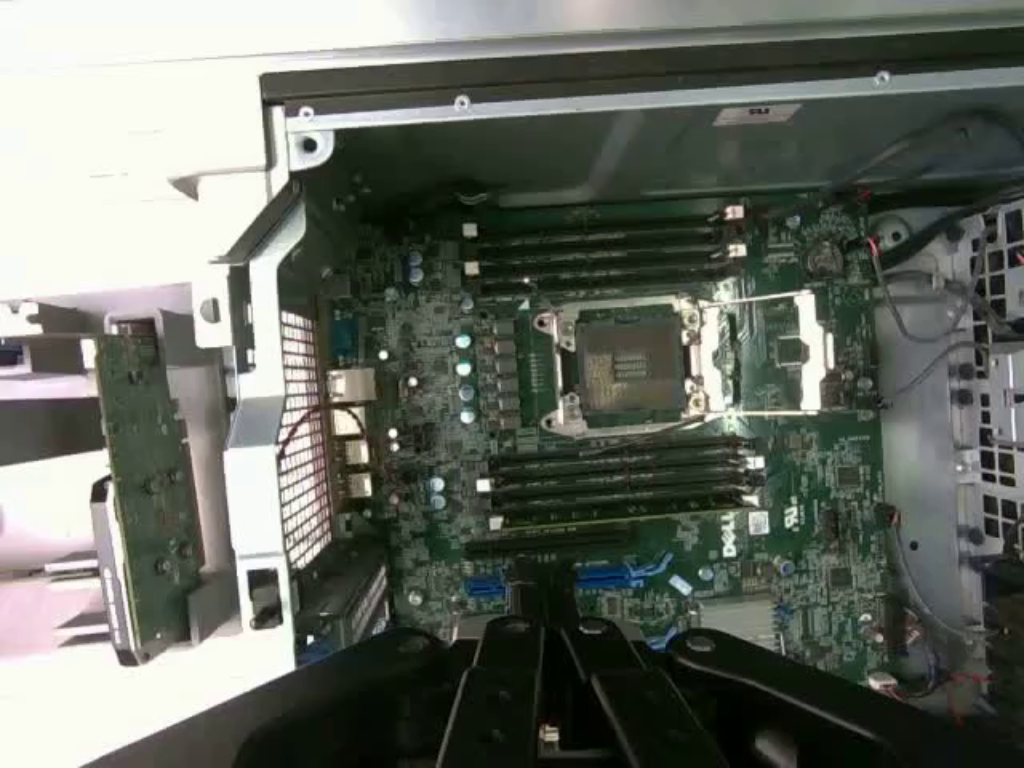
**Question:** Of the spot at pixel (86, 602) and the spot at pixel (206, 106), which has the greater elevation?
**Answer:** The spot at pixel (206, 106).

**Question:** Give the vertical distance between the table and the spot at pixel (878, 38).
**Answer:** Approx. 16.5 cm.

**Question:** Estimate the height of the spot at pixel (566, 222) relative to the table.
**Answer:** Approx. 1.7 cm.

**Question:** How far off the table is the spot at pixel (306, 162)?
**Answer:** Approx. 16.4 cm.

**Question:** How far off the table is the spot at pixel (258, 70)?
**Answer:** Approx. 16.6 cm.

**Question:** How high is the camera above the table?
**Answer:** Approx. 36.7 cm.

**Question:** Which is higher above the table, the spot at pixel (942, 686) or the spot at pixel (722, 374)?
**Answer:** The spot at pixel (722, 374).

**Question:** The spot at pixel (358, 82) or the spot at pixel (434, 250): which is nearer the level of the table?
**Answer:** The spot at pixel (434, 250).

